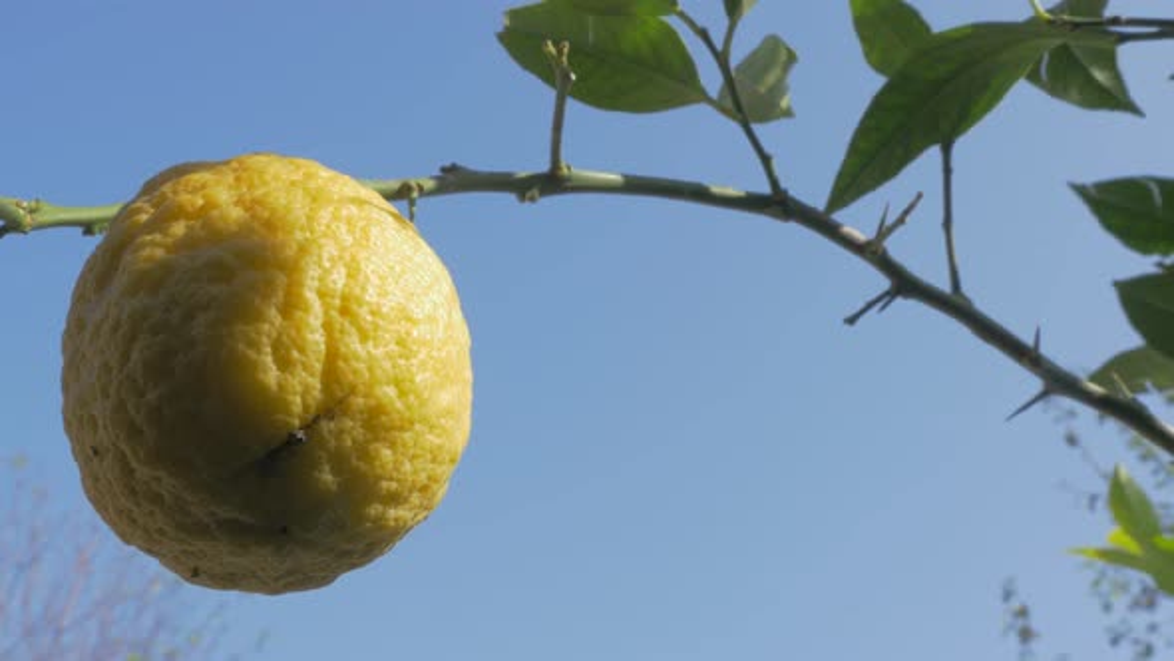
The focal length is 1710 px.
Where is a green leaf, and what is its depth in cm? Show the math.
Location: (942, 96)
Opposite edges: (826, 206), (1095, 30)
Apparent size = sqrt((1095 - 826)^2 + (206 - 30)^2) = 321 px
Actual size ≈ 7.0 cm
Distance from the camera = focal length * actual size / apparent size = 1710 * 7.0 / 321 = 37.3 cm
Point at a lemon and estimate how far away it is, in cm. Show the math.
Location: (265, 373)
Opposite edges: (237, 158), (289, 588)
Apparent size = sqrt((289 - 237)^2 + (588 - 158)^2) = 433 px
Actual size ≈ 8.2 cm
Distance from the camera = focal length * actual size / apparent size = 1710 * 8.2 / 433 = 32.4 cm
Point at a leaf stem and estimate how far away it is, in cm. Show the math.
Location: (737, 98)
Opposite edges: (683, 10), (782, 198)
Apparent size = sqrt((782 - 683)^2 + (198 - 10)^2) = 212 px
Actual size ≈ 4.9 cm
Distance from the camera = focal length * actual size / apparent size = 1710 * 4.9 / 212 = 39.5 cm
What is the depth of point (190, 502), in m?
0.319
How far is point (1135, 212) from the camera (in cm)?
36.3
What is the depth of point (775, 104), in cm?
42.9
